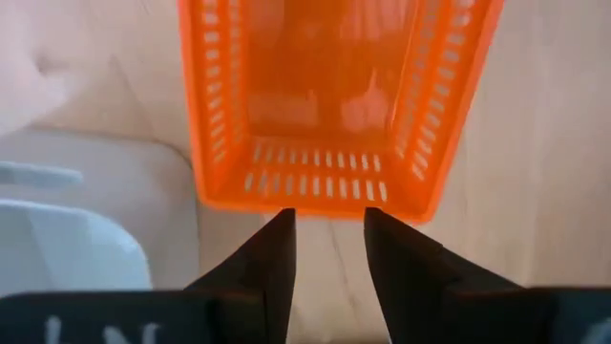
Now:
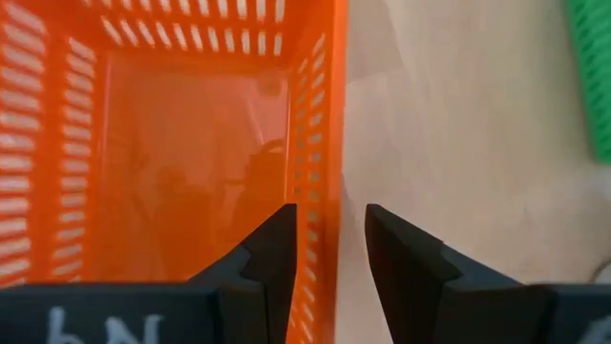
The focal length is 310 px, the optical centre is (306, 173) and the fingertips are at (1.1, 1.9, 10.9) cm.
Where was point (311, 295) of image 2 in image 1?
[427, 148]
